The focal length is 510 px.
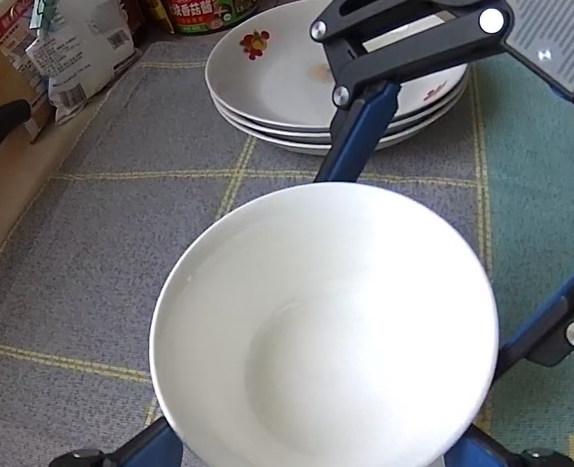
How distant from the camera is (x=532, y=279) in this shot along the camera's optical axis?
246 millimetres

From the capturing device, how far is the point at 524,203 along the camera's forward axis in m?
0.28

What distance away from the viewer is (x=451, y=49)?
0.14 meters

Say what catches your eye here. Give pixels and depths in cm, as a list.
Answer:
- grey checked cloth (104, 229): 32.6 cm
- white bowl (323, 337): 17.3 cm

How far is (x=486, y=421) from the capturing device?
0.666 feet

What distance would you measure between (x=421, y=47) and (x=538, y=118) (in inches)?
9.10

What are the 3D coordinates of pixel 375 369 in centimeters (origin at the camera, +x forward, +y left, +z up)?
(16.5, -3.0, -4.5)

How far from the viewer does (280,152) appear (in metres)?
0.34

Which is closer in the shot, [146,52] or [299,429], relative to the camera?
[299,429]

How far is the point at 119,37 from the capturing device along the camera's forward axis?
17.41 inches

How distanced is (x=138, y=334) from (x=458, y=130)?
0.798ft

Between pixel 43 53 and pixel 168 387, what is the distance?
37.2cm

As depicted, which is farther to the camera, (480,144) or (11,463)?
(480,144)

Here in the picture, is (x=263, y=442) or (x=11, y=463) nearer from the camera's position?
(x=263, y=442)

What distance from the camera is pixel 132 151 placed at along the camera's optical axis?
0.38 m

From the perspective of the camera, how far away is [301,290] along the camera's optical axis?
181mm

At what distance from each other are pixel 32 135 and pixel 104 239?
0.18 meters

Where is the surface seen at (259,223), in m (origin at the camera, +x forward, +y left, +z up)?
(0.180, 0.010, 0.004)
